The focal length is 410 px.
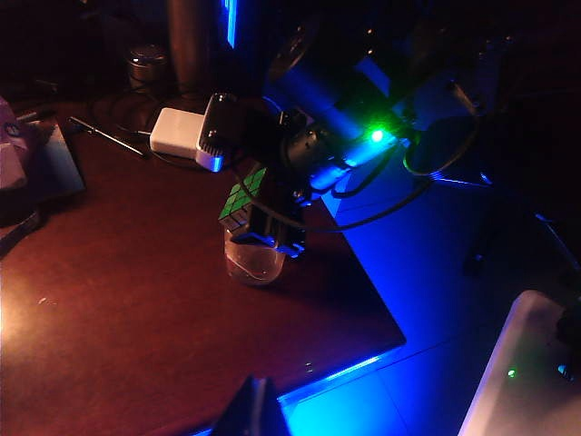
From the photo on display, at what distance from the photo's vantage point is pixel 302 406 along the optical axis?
1.19 m

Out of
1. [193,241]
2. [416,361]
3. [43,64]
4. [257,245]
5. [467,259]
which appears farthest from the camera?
[467,259]

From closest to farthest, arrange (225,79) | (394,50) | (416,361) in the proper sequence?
(394,50) → (225,79) → (416,361)

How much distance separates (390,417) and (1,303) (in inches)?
42.61

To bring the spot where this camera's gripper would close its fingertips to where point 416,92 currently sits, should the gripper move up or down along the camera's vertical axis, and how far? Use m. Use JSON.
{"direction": "up", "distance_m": 0.126}

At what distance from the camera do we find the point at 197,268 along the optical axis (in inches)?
20.39

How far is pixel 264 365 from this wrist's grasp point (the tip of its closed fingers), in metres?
0.38

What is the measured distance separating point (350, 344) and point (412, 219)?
1333mm

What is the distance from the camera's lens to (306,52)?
0.27 metres

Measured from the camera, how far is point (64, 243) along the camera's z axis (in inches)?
20.15

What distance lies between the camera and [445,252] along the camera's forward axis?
1.66 m

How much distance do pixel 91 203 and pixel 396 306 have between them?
114.1 centimetres

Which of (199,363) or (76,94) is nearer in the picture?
(199,363)

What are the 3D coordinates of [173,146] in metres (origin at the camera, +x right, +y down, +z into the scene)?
(-0.184, -0.107, 0.611)

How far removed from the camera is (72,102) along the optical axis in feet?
2.21

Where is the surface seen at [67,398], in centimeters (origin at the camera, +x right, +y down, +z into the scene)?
(-22.7, 17.7, 40.7)

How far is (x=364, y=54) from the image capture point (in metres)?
0.28

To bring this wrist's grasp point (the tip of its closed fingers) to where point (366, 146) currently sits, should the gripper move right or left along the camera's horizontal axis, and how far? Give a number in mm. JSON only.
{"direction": "right", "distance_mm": 61}

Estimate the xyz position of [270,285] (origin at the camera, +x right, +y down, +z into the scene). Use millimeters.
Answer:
(-36, 84, 519)

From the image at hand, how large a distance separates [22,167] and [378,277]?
4.008 feet

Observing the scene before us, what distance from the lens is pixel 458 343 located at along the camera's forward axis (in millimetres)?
1403

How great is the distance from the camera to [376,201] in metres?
1.78

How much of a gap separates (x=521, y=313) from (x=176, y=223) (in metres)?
0.49

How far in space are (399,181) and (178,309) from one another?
155.1cm

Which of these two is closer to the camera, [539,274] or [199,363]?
[199,363]

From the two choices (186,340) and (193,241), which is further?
(193,241)

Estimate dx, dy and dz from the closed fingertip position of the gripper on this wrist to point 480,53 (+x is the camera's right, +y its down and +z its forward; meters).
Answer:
(0.130, -0.148, 0.179)
